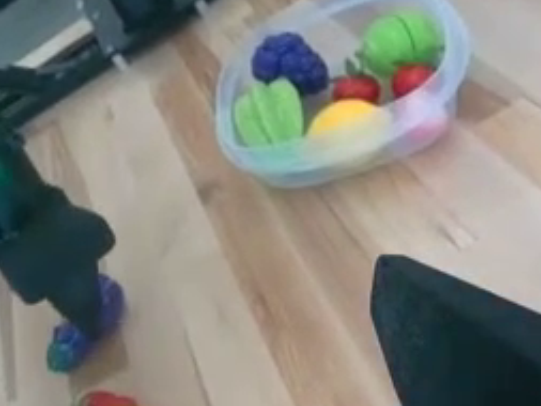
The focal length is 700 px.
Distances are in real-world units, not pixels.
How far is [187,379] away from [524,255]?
20.0 cm

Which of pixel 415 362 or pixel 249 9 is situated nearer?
pixel 415 362

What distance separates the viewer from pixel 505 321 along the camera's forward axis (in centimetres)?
8.9

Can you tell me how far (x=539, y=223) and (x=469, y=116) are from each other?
99mm

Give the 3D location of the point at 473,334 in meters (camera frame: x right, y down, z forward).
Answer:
(0.023, 0.015, 0.088)

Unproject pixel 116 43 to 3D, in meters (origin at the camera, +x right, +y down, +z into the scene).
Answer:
(-0.166, -0.172, 0.727)

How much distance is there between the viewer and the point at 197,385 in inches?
16.55

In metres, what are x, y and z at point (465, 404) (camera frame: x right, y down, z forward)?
(0.022, 0.024, 0.091)

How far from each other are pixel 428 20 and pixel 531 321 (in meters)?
0.442

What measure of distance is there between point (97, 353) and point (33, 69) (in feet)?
1.289

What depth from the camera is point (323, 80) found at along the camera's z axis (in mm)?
530

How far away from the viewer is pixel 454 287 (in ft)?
0.328

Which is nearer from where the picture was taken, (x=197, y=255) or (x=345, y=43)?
(x=197, y=255)

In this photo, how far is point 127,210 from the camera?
56.4 cm

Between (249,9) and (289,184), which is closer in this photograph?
(289,184)

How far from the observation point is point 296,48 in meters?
0.528

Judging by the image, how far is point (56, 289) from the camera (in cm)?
36.7

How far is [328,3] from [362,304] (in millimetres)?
256

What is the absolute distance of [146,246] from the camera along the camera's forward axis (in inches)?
20.68

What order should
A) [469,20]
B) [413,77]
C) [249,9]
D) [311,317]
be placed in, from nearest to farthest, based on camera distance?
[311,317], [413,77], [469,20], [249,9]

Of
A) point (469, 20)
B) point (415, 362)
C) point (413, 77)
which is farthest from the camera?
point (469, 20)

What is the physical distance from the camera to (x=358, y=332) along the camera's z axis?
0.405 m

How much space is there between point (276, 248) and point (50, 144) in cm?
33.5
